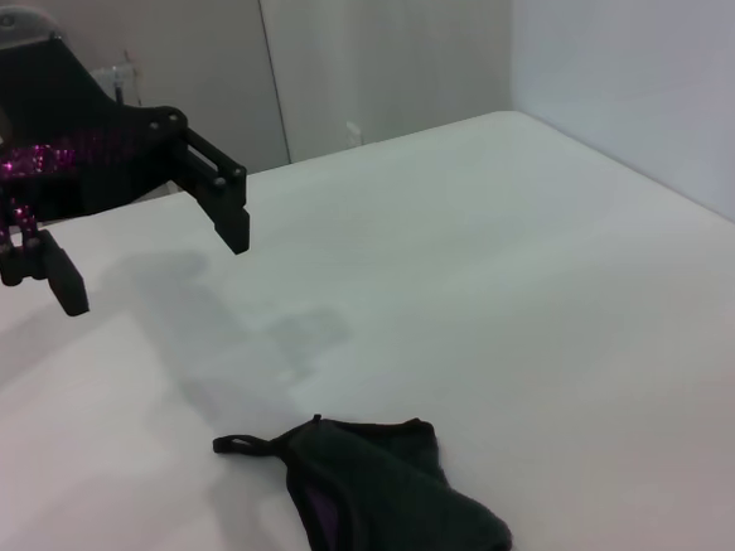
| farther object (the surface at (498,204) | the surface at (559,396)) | the surface at (498,204) |
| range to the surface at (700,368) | 48.0 cm |
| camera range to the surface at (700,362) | 48.5 cm |
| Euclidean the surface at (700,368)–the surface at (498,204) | 25.6 cm |
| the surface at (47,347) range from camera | 56.5 cm |
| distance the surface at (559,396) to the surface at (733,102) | 28.2 cm |
